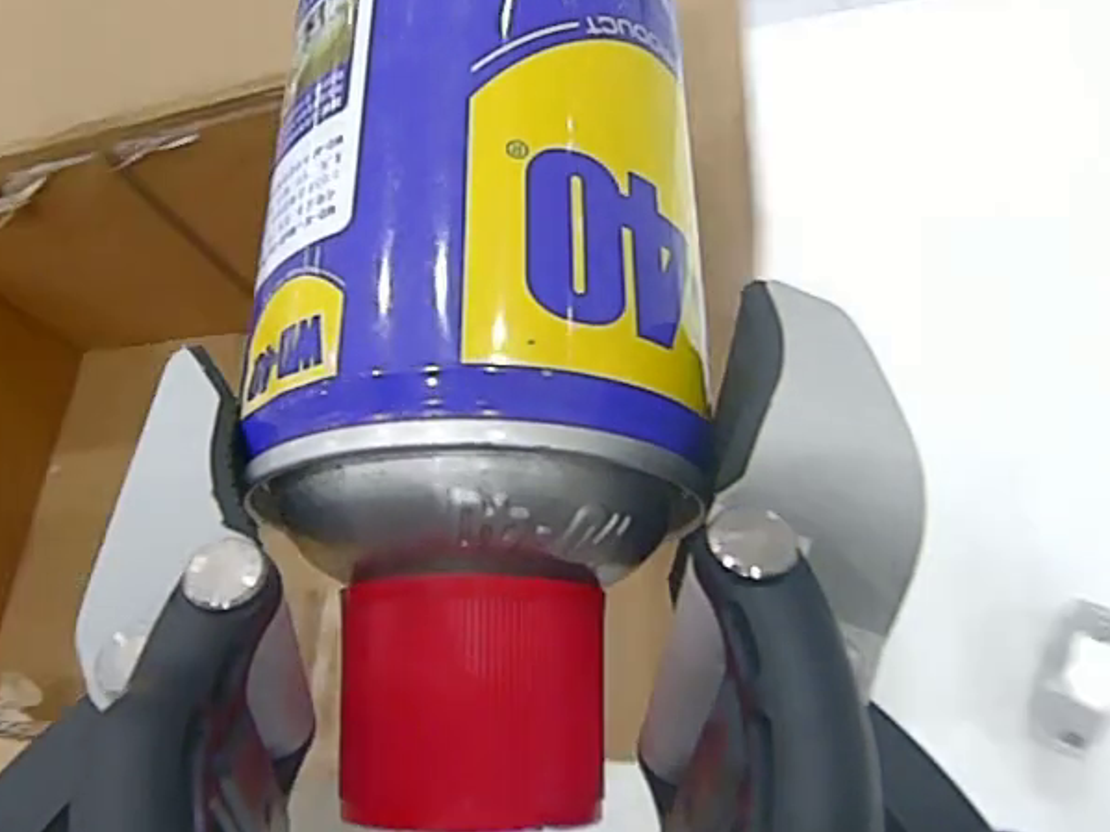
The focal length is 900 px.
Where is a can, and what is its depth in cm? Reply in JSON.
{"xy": [473, 349], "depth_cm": 9.5}
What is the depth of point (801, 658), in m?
0.075
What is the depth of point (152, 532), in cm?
9.8
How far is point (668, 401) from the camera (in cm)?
10.0
